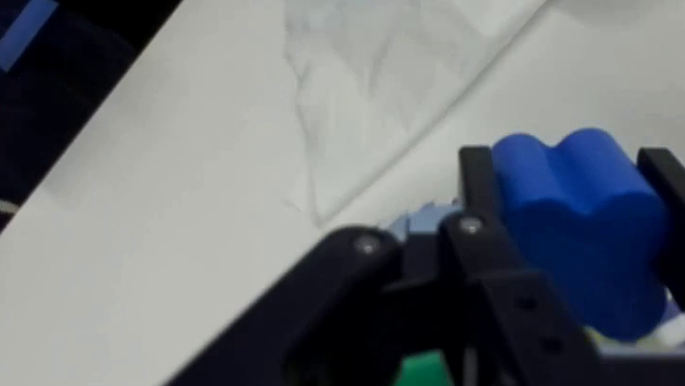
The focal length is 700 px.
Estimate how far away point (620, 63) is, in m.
0.271
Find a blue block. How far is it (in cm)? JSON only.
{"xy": [584, 236], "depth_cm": 14.7}
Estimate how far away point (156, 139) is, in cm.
32.0
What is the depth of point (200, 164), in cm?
31.1
